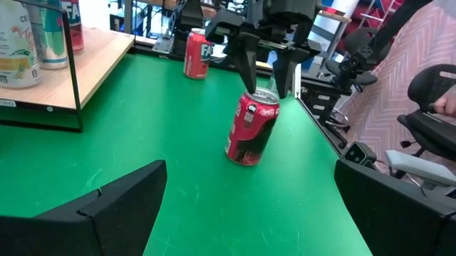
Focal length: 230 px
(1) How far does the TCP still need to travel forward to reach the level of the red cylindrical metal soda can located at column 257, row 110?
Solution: 230 millimeters
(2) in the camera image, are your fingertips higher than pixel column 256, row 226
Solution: yes
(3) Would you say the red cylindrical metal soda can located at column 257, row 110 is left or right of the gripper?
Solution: right
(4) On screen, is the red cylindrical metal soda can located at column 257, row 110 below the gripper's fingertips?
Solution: no
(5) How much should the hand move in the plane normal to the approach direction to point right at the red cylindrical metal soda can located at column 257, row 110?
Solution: 29 millimeters to the right; 33 millimeters down
